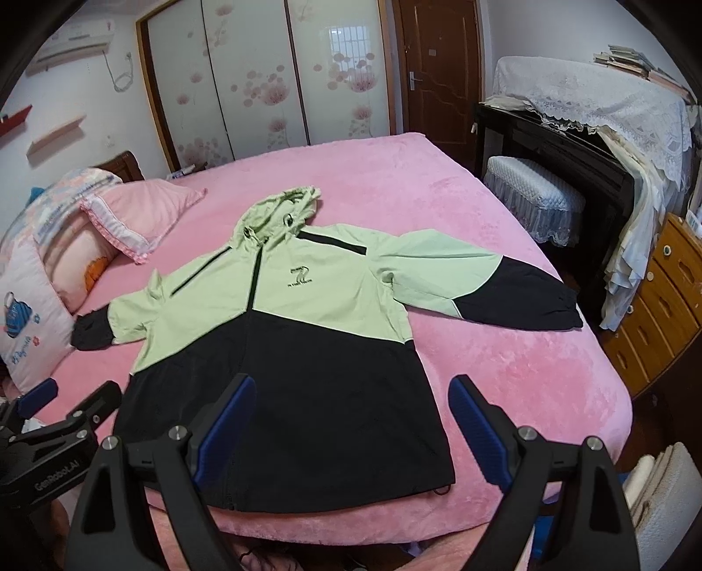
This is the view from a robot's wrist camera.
<question>Which one's further back, the point at (438, 127) or the point at (447, 376)?</question>
<answer>point at (438, 127)</answer>
<question>The point at (474, 220) or the point at (578, 231): which one is farther away from the camera?</question>
<answer>point at (578, 231)</answer>
<question>Which of the point at (195, 355) and the point at (371, 239) is at the front, depth-wise?</question>
<answer>point at (195, 355)</answer>
<question>The point at (205, 301) is less than 21 cm from camera, true?</question>
<answer>Nope</answer>
<question>Measure the straight-line distance from the point at (438, 127) to the point at (195, 355). Measure in centimeters. No need to be exact. Number only.</question>
<answer>305</answer>
